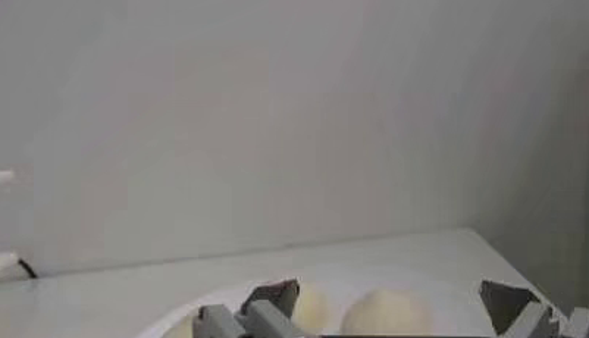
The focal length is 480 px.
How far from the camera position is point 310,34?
0.67 metres

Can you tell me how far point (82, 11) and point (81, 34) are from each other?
2.9 centimetres

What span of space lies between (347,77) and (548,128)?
0.34 m

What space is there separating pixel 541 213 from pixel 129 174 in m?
0.64

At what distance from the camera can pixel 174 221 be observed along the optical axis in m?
0.72

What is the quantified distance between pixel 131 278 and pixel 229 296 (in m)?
0.17

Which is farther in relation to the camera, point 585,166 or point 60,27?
point 585,166

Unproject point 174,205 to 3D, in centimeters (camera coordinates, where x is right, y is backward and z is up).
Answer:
(-16.6, -71.1, -5.1)

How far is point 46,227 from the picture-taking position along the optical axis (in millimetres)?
710

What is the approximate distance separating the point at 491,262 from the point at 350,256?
0.20 meters

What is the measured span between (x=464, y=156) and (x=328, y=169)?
0.22m

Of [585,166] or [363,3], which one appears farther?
[585,166]

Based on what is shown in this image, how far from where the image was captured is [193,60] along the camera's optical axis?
26.35 inches

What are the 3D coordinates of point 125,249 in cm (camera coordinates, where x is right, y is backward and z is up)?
(-23.5, -72.1, -11.4)

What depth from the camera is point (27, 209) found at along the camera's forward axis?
2.312 feet

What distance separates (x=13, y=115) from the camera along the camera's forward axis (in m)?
0.68

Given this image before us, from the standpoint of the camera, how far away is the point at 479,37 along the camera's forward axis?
2.258 feet

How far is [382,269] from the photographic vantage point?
1.974 ft

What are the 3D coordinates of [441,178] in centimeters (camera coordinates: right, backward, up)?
(23.1, -73.1, -1.5)

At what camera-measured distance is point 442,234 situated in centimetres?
73.0
